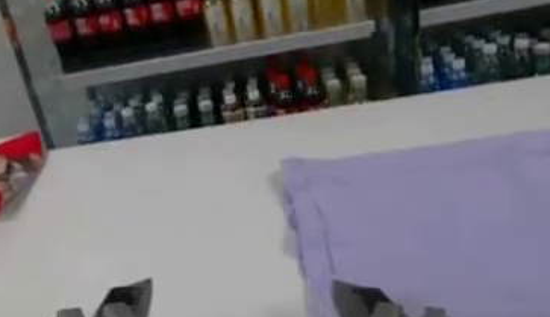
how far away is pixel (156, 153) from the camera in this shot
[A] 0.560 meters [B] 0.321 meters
A
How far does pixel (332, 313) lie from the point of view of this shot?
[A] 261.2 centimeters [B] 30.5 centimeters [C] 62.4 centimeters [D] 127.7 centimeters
B
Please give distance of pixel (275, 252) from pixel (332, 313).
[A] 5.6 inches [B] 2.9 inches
B
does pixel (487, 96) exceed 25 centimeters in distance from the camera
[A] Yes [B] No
A
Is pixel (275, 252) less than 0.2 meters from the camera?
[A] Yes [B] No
B
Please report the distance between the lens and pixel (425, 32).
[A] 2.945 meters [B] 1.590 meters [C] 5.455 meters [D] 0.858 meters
B
